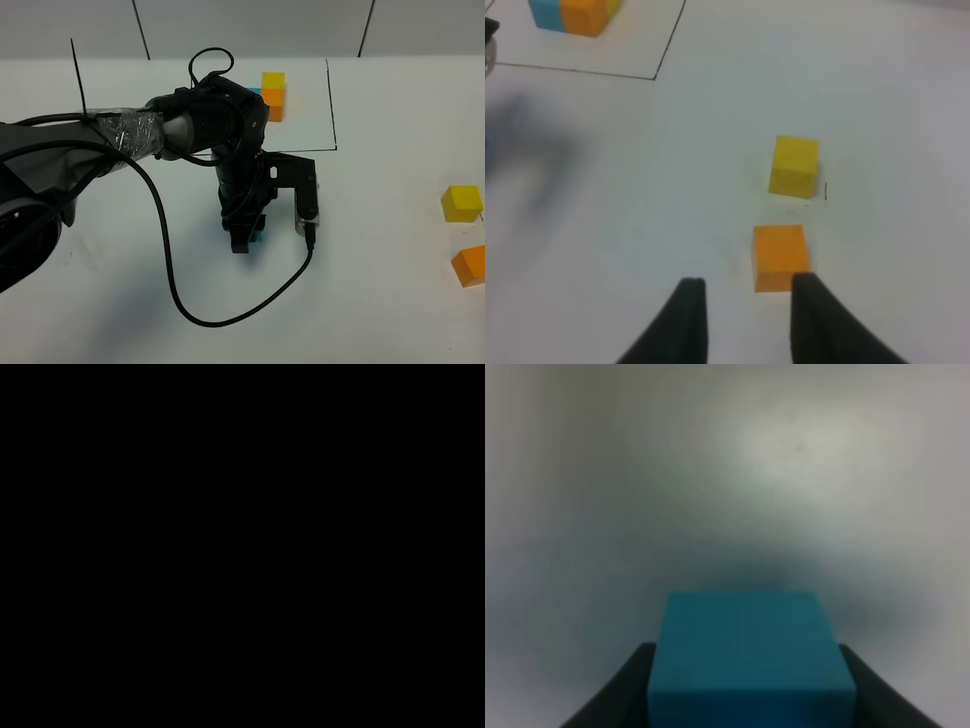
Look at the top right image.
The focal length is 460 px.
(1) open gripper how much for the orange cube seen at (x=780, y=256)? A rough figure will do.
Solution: 42mm
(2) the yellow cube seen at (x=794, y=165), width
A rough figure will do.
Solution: 41mm
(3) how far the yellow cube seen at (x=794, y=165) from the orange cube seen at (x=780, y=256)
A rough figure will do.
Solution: 94mm
